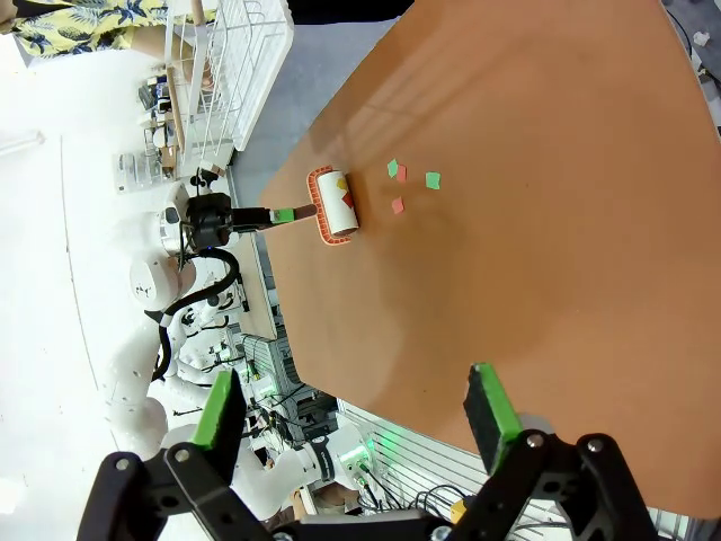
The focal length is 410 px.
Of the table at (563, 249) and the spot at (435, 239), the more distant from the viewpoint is the spot at (435, 239).
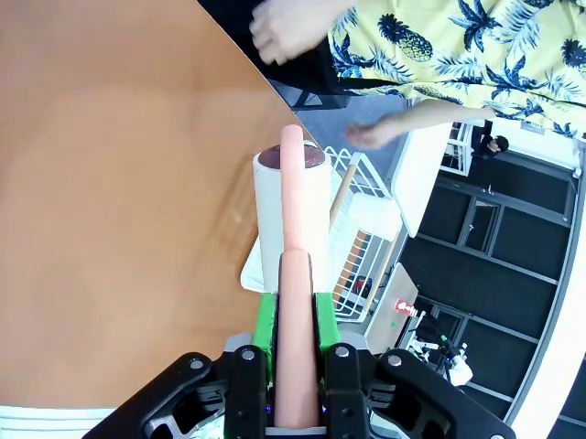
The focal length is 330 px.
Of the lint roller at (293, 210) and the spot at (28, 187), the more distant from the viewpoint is the spot at (28, 187).
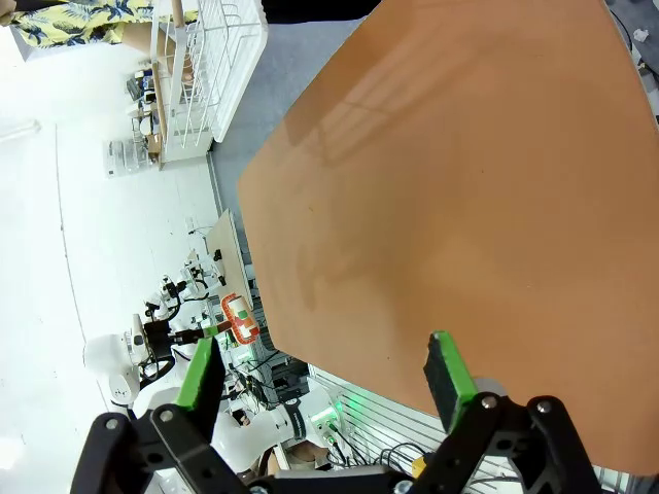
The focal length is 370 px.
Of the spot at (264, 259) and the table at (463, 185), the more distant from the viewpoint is the spot at (264, 259).
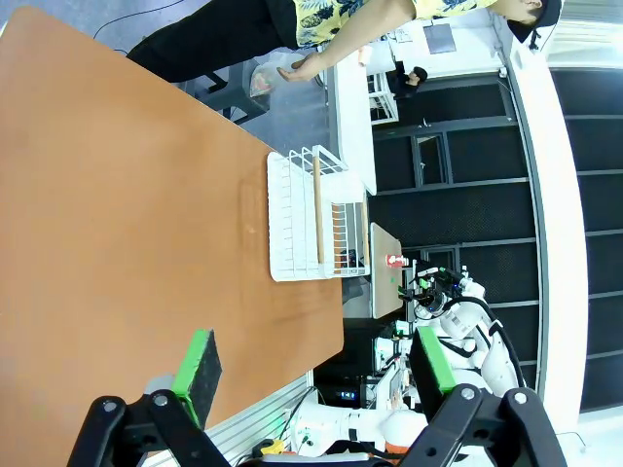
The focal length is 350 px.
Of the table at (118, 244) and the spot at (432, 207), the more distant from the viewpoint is the spot at (432, 207).
